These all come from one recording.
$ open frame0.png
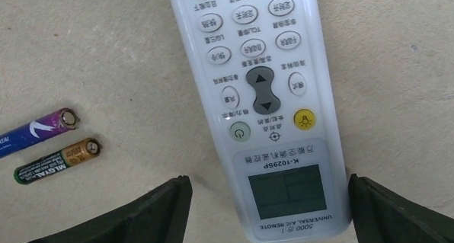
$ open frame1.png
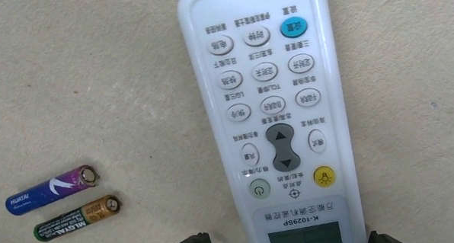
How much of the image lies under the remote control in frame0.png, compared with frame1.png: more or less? more
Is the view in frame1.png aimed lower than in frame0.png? no
